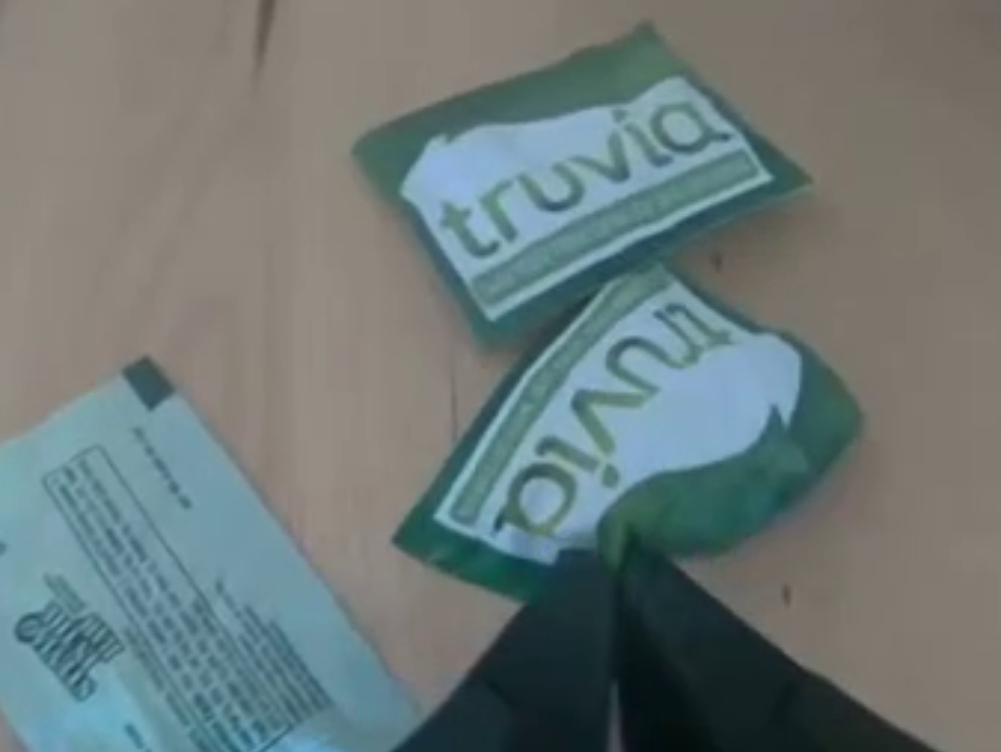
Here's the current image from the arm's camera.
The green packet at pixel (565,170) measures 4.3cm across.
